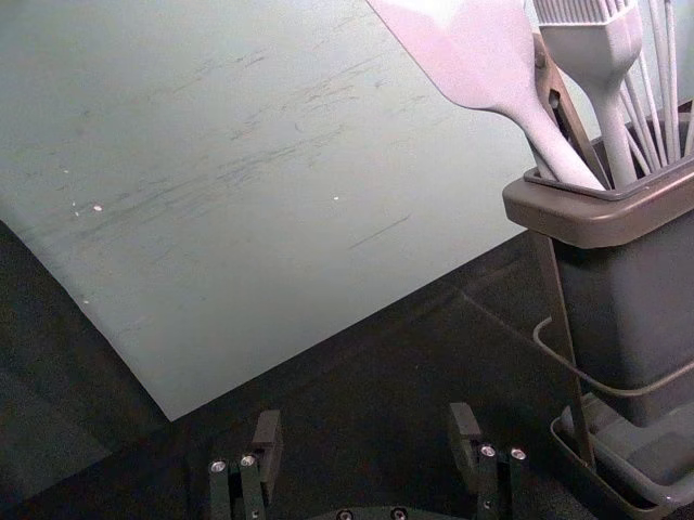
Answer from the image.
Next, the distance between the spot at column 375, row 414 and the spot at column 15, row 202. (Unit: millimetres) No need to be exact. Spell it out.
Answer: Five hundred fifty-seven millimetres.
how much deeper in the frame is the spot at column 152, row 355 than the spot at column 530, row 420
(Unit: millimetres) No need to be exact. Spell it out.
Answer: Four hundred eight millimetres.
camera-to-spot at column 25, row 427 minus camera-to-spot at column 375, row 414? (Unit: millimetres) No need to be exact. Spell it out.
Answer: Two hundred fourteen millimetres.
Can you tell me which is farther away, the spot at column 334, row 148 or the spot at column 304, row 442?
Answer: The spot at column 334, row 148.
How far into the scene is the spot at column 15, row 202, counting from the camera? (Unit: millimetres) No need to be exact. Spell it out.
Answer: Five hundred sixty-five millimetres.
